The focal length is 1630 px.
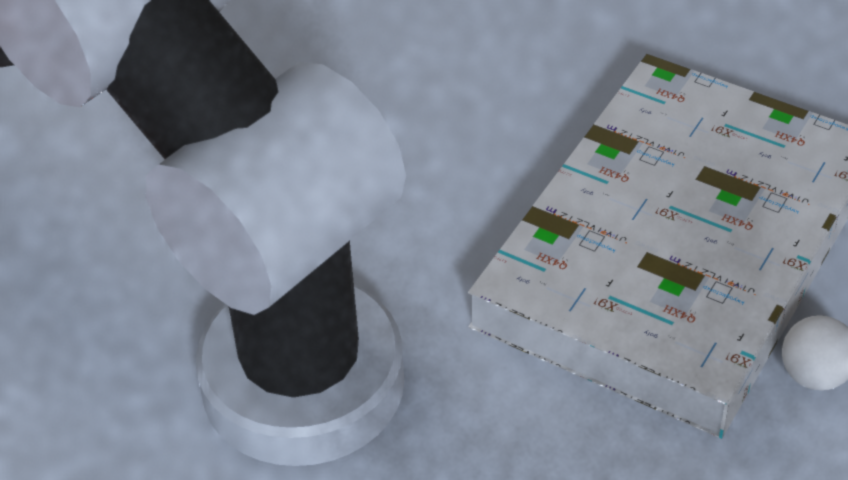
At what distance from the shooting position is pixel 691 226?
0.988 metres

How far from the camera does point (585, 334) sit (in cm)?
93.4

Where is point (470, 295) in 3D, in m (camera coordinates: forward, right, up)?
(1.000, 0.028, -0.034)

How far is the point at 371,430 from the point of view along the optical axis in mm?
918

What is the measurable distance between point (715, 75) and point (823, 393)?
10.85 inches

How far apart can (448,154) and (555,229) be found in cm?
12.3

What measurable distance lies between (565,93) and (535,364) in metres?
0.236

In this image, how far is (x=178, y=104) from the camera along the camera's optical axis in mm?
798

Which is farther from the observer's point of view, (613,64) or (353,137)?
(613,64)

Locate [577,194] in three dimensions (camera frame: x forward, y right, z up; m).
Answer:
(1.009, 0.095, 0.028)

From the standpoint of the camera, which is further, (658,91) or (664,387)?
(658,91)

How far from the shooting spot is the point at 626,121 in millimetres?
1052

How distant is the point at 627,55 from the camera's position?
1.144m

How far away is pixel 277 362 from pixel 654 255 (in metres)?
0.241

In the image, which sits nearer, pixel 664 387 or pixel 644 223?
pixel 664 387

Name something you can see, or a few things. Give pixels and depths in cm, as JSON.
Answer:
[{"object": "book", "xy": [673, 243], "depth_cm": 98.0}]

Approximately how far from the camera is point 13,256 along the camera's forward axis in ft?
3.386

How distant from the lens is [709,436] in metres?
0.924
